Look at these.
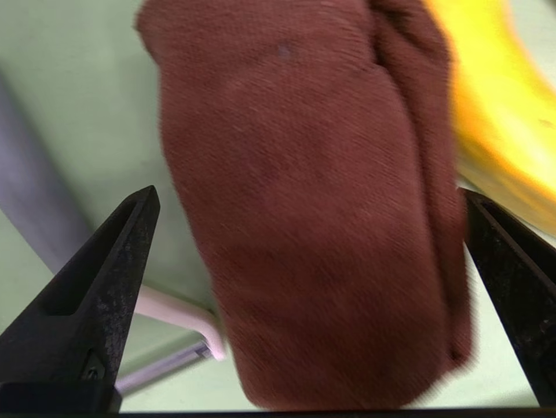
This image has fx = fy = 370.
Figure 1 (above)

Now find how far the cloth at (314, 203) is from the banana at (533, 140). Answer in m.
About 0.072 m

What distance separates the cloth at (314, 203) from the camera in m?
About 0.093 m

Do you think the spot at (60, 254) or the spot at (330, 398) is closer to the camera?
The spot at (330, 398)

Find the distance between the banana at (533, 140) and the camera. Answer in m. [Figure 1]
About 0.111 m

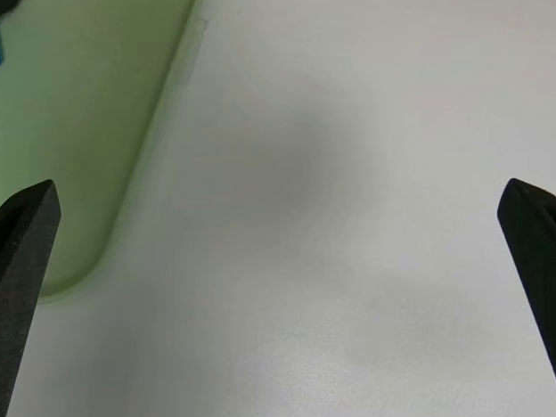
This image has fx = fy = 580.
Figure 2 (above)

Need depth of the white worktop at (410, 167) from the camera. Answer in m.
About 0.256 m

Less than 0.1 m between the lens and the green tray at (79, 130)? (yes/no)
No

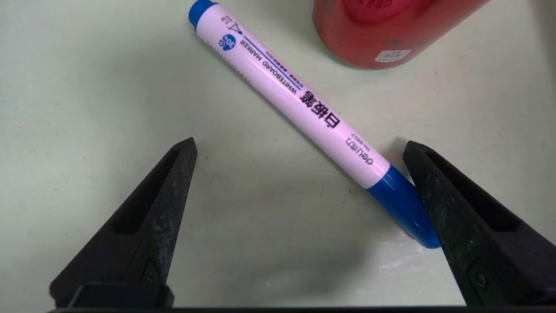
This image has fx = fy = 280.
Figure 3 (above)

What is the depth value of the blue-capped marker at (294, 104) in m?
About 0.116 m

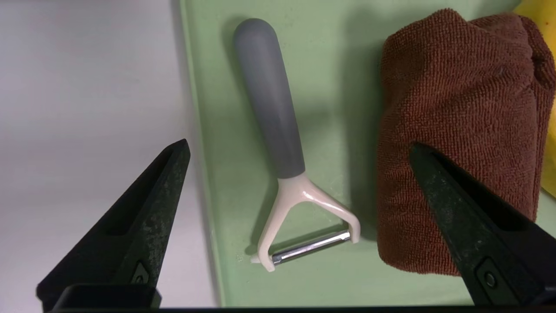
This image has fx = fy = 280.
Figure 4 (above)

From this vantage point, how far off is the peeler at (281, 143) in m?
About 0.155 m

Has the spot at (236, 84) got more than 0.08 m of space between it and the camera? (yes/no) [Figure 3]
Yes

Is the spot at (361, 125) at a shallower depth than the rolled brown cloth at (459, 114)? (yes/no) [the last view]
No

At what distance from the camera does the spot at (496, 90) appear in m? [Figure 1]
About 0.109 m

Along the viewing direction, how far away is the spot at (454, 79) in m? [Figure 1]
About 0.108 m

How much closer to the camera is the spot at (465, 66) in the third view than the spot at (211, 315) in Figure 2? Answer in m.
0.115 m

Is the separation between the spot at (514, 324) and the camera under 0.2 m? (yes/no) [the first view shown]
Yes

